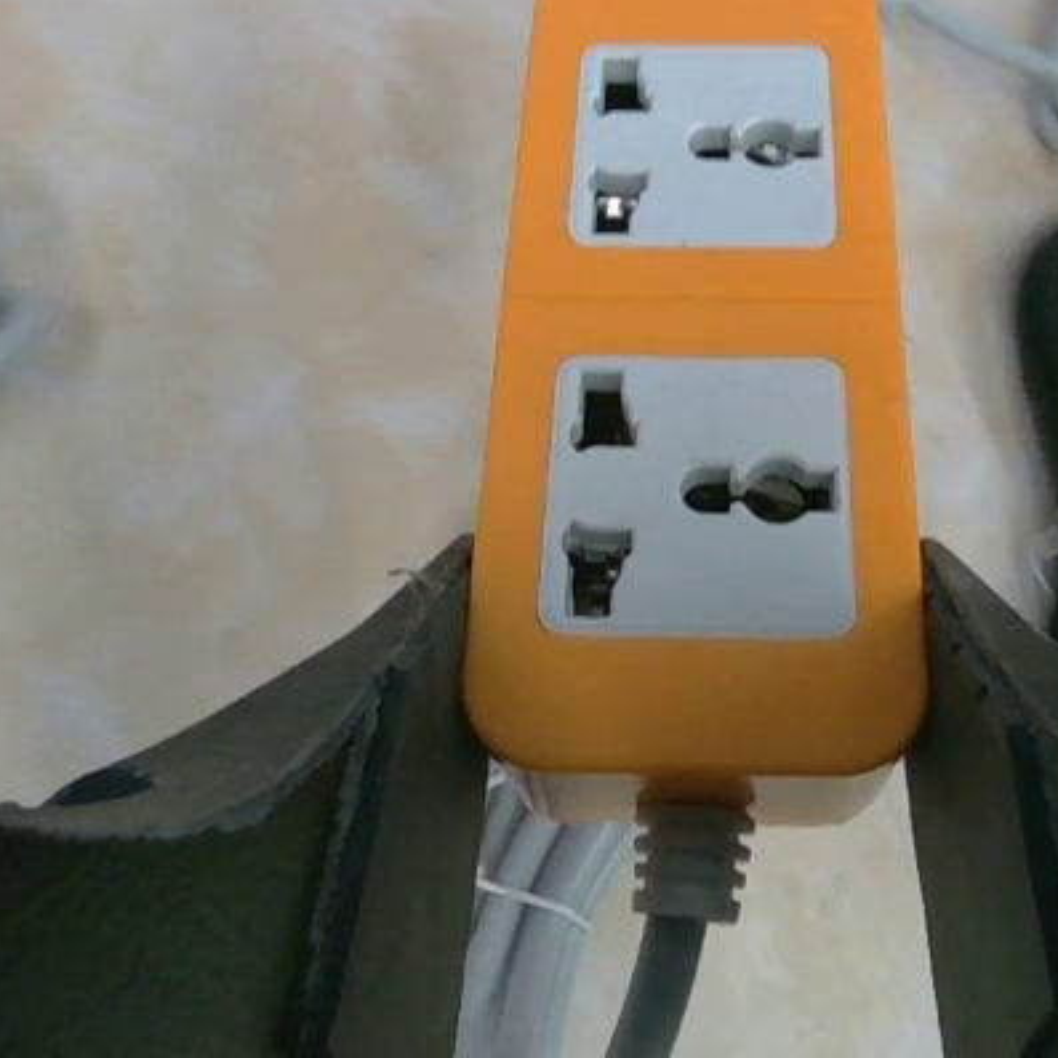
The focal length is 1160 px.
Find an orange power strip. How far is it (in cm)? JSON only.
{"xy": [694, 670], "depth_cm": 11.9}
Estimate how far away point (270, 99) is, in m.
0.27
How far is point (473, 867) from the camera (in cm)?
12.6
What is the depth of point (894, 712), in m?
0.12
